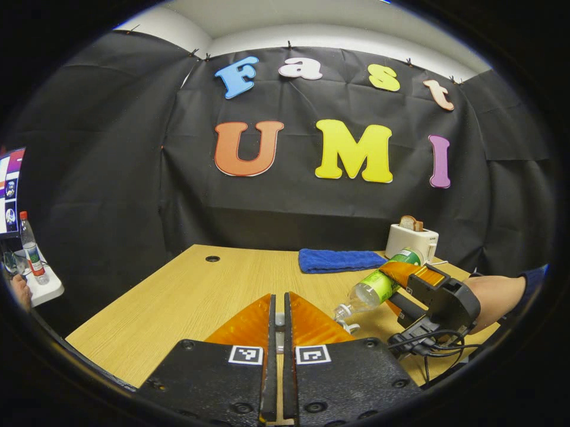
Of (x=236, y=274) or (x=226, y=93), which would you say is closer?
(x=236, y=274)

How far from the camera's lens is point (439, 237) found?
74.1 centimetres

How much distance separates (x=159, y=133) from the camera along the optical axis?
735 millimetres

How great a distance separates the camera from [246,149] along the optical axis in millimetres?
791

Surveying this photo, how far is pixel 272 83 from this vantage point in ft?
2.512

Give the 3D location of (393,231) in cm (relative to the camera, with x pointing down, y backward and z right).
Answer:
(8.5, -71.1, 46.5)

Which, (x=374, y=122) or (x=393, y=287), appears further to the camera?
(x=374, y=122)

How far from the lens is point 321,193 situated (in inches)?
30.58

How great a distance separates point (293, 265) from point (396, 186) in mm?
599

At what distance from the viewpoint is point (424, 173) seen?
71.6 centimetres

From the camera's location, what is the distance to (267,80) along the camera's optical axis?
2.514ft

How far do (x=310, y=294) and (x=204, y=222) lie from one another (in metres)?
0.604

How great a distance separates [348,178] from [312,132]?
0.923 ft

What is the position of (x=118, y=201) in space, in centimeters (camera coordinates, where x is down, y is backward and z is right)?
(-6.2, -58.4, -71.9)

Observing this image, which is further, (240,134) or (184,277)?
(240,134)

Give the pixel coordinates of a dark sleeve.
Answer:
(532, 286)

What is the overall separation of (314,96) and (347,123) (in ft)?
0.725

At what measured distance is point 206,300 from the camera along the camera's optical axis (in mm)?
369
